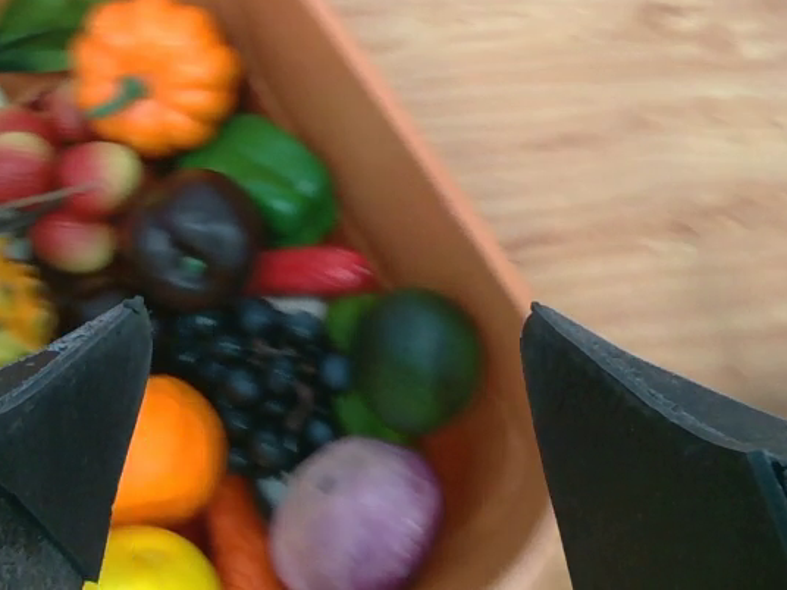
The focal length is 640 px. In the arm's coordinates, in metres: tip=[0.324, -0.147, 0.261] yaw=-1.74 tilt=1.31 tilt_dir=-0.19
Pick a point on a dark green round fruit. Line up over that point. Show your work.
Dark green round fruit: pixel (416, 339)
Spot straight below the gripper: (312, 420)
Offset right in the picture ≈ 0.037 m
Offset up in the picture ≈ 0.021 m
Picture right, in the arm's axes = (cos(yaw), sin(yaw)) = (cos(-1.74), sin(-1.74)) = (-0.168, -0.986)
Picture up, in the arm's axes = (-sin(yaw), cos(yaw)) = (0.986, -0.168)
Move = offset right · picture right + offset up · picture up = 0.037 · (-0.168, -0.986) + 0.021 · (0.986, -0.168) = (0.014, -0.040) m
New position = tip + move = (0.324, -0.147) + (0.014, -0.040) = (0.338, -0.187) m
Length of the move = √(0.014² + (-0.040)²) = 0.042 m
Already lined up (within 0.02 m)? 0.042 ≥ 0.02, so no
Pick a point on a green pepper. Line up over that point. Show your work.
Green pepper: pixel (256, 153)
Spot straight below the gripper: (312, 420)
Offset right in the picture ≈ -0.033 m
Offset up in the picture ≈ 0.132 m
Picture right, in the arm's axes = (cos(yaw), sin(yaw)) = (cos(-1.74), sin(-1.74)) = (-0.168, -0.986)
Picture up, in the arm's axes = (-sin(yaw), cos(yaw)) = (0.986, -0.168)
Move = offset right · picture right + offset up · picture up = -0.033 · (-0.168, -0.986) + 0.132 · (0.986, -0.168) = (0.136, 0.010) m
New position = tip + move = (0.324, -0.147) + (0.136, 0.010) = (0.460, -0.137) m
Length of the move = √(0.136² + 0.010²) = 0.136 m
Already lined up (within 0.02 m)? 0.136 ≥ 0.02, so no
